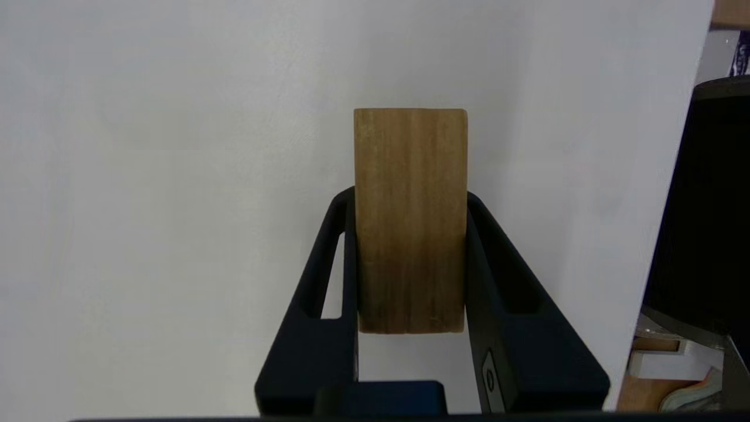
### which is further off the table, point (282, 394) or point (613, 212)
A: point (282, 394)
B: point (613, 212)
A

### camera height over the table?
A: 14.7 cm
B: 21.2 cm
A

